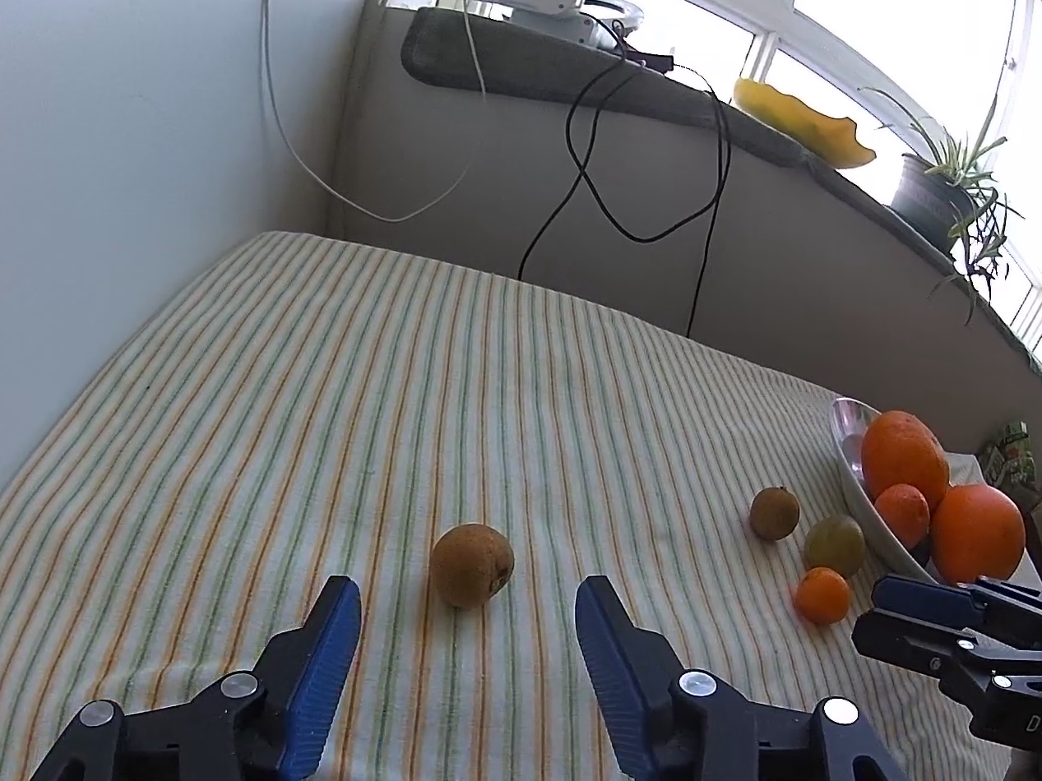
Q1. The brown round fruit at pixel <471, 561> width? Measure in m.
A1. 0.026 m.

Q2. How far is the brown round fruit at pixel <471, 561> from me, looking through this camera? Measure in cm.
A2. 14.6 cm.

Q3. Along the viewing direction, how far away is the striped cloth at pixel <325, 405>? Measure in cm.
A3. 20.7 cm.

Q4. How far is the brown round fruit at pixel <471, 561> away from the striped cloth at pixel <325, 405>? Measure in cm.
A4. 10.1 cm.

